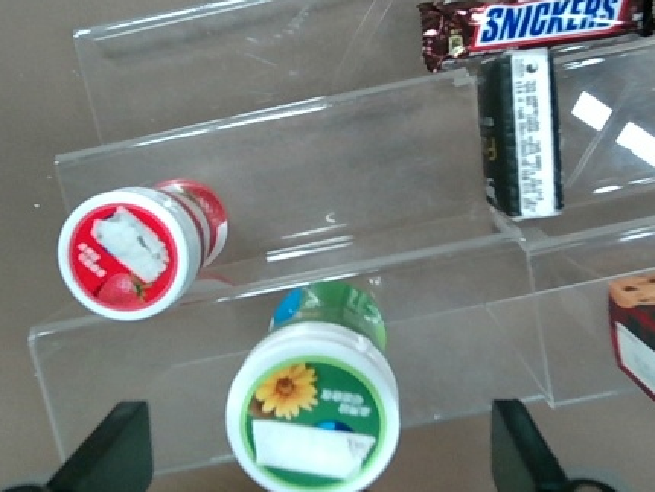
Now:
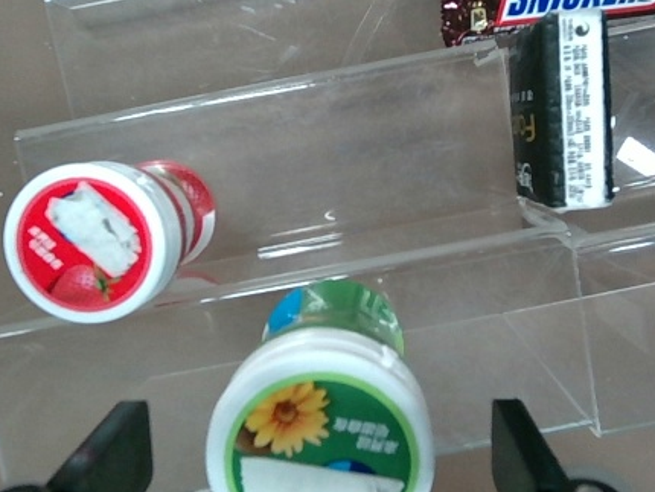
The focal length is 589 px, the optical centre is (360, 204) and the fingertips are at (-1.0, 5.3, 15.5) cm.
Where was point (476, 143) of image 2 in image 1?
[452, 158]
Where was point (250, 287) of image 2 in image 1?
[259, 287]
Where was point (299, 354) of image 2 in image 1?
[294, 342]
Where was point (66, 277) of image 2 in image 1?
[109, 284]
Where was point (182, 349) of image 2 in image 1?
[203, 340]
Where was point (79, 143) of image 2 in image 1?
[110, 165]
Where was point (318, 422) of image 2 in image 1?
[310, 393]
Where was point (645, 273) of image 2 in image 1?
[595, 270]
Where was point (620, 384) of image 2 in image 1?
[571, 364]
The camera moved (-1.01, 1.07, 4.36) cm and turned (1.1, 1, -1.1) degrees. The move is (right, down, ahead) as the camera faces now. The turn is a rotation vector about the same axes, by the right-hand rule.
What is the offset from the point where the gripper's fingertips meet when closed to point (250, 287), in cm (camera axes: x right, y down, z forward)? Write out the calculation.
In image 1: (259, 287)
Lens distortion: small
With the camera's turn undone = (259, 287) rotated by (-1.1, -1, 1.1) degrees = (246, 297)
Disparity in y = 297 - 287 = 10 px
Pixels from centre = 297 - 204 = 93 px
Depth = (focal length · move down - pixels from centre · move ahead) / disparity = (589 · 1.07 - 93 · 4.36) / 10 = (630.23 - 405.48) / 10 = 224.75 / 10 = 22.5 cm
Right of the camera = (x - centre x) · depth / focal length = (250 - 360) · 22.5 / 589 = -4.2 cm
Down from the camera = (y - centre y) · depth / focal length = (287 - 204) · 22.5 / 589 = 3.2 cm
Offset = (right, down, depth) - fingertips = (-4.2, 3.2, 22.5) - (-1.0, 5.3, 15.5) = (-3.2, -2.1, 7.0) cm
Between the fingers? no
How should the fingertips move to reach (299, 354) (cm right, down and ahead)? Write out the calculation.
In image 1: (294, 342)
Lens distortion: small
With the camera's turn undone = (294, 342) rotated by (-1.1, -1, 1.1) degrees = (280, 353)
Disparity in x = 280 - 299 = -19 px
Pixels from centre = 280 - 360 = -80 px
Depth = (focal length · move right - pixels from centre · move ahead) / disparity = (589 · (-1.01) - (-80) · 4.36) / (-19) = (-594.89 - (-348.8)) / (-19) = -246.09 / (-19) = 13.0 cm
Right of the camera = (x - centre x) · depth / focal length = (299 - 360) · 13.0 / 589 = -1.3 cm
Down from the camera = (y - centre y) · depth / focal length = (354 - 204) · 13.0 / 589 = 3.3 cm
Offset = (right, down, depth) - fingertips = (-1.3, 3.3, 13.0) - (-1.0, 5.3, 15.5) = (-0.3, -2.0, -2.5) cm
Between the fingers? no
